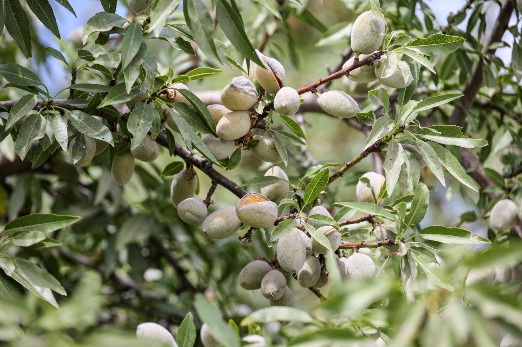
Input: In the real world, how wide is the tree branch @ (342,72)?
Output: 0.2in.
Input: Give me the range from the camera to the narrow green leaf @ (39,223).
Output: 22.5in.
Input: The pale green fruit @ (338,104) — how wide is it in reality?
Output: 0.8in.
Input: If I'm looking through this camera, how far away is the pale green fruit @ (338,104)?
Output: 22.9in.
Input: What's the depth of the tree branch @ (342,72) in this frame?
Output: 22.9in.
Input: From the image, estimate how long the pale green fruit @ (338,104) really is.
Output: 1.4in.
